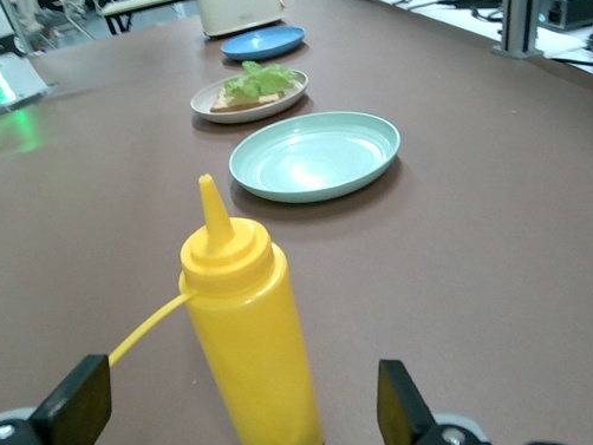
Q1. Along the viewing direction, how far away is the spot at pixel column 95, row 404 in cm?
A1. 13.8 cm

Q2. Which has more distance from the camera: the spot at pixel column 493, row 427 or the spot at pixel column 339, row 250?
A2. the spot at pixel column 339, row 250

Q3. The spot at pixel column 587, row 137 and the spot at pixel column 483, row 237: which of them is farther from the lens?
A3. the spot at pixel column 587, row 137

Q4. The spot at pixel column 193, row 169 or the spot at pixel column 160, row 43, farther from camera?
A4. the spot at pixel column 160, row 43

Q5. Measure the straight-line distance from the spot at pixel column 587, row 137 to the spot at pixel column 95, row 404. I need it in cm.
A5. 53.5 cm

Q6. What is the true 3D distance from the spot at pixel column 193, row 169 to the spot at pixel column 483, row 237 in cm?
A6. 36.7 cm

